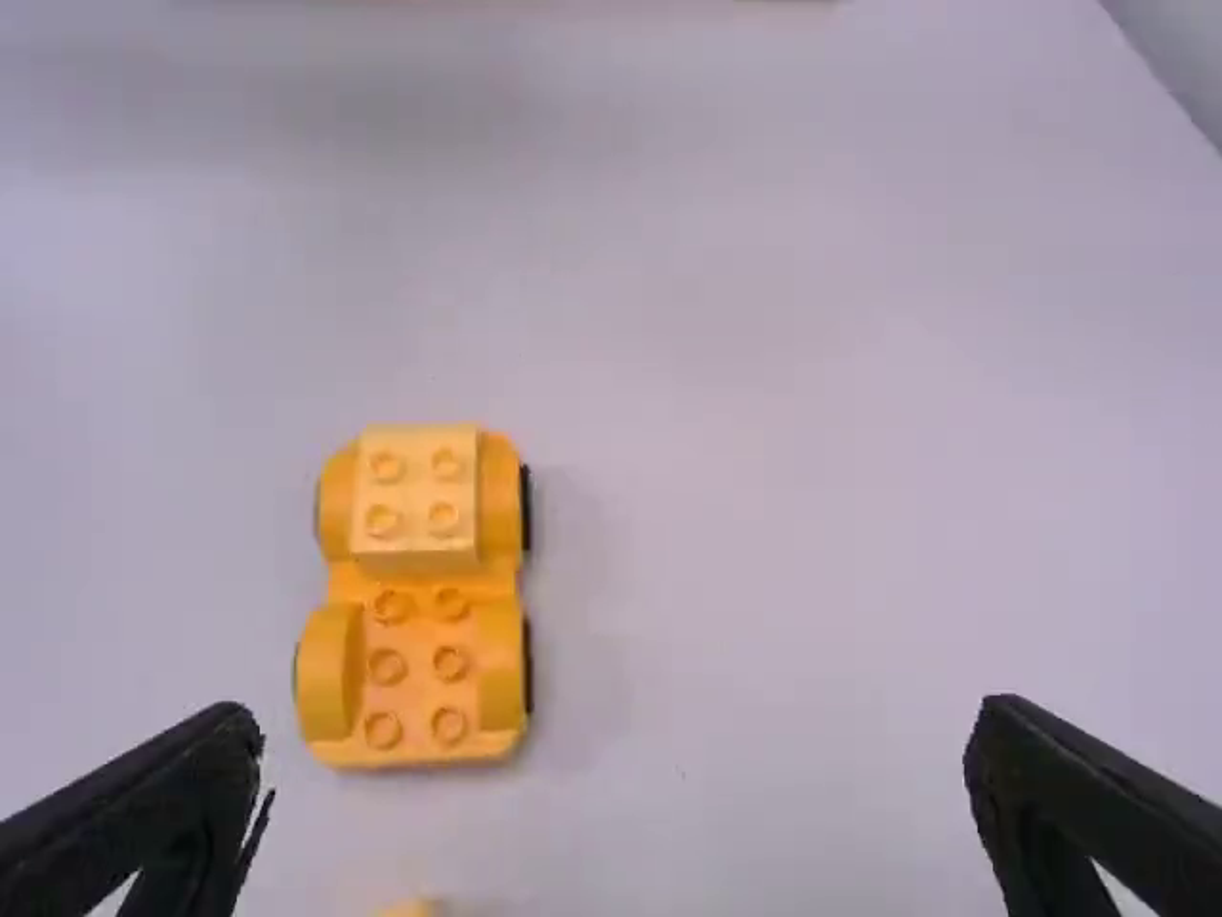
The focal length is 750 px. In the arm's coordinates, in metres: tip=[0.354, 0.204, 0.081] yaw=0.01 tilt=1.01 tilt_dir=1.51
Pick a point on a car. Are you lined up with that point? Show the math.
Car: at (422, 669)
Spot straight below the gripper: (577, 837)
Offset right in the image ≈ -0.042 m
Offset up in the image ≈ 0.037 m
Image right, in the arm's axes = (cos(yaw), sin(yaw)) = (cos(0.01), sin(0.01)) = (1.000, 0.010)
Image up, in the arm's axes = (-sin(yaw), cos(yaw)) = (-0.010, 1.000)
Move = offset right × image right + offset up × image up = -0.042 × (1.000, 0.010) + 0.037 × (-0.010, 1.000) = (-0.042, 0.037) m
New position = tip + move = (0.354, 0.204) + (-0.042, 0.037) = (0.312, 0.241) m
Distance to move = √((-0.042)² + 0.037²) = 0.056 m
Lined up (within 0.02 m)? 0.056 ≥ 0.02, so no
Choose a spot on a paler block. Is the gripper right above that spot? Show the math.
Paler block: at (415, 522)
Spot straight below the gripper: (577, 837)
Offset right in the image ≈ -0.045 m
Offset up in the image ≈ 0.070 m
Image right, in the arm's axes = (cos(yaw), sin(yaw)) = (cos(0.01), sin(0.01)) = (1.000, 0.010)
Image up, in the arm's axes = (-sin(yaw), cos(yaw)) = (-0.010, 1.000)
Move = offset right × image right + offset up × image up = -0.045 × (1.000, 0.010) + 0.070 × (-0.010, 1.000) = (-0.046, 0.070) m
New position = tip + move = (0.354, 0.204) + (-0.046, 0.070) = (0.308, 0.274) m
Distance to move = √((-0.046)² + 0.070²) = 0.084 m
Lined up (within 0.02 m)? 0.084 ≥ 0.02, so no
